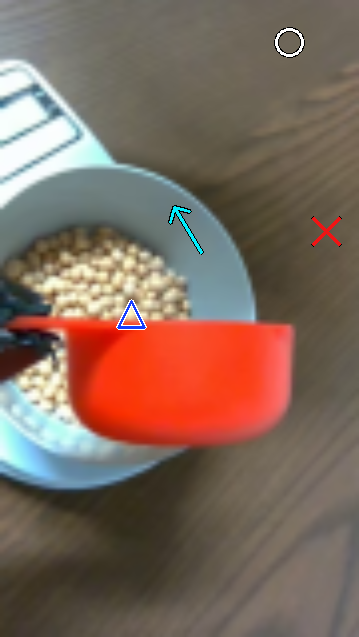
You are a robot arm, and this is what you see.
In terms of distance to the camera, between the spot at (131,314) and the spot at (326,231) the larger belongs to the spot at (326,231).
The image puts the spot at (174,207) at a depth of 20.1 cm.
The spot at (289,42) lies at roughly 37.0 cm from the camera.
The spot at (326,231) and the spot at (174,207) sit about 18.6 cm from each other.
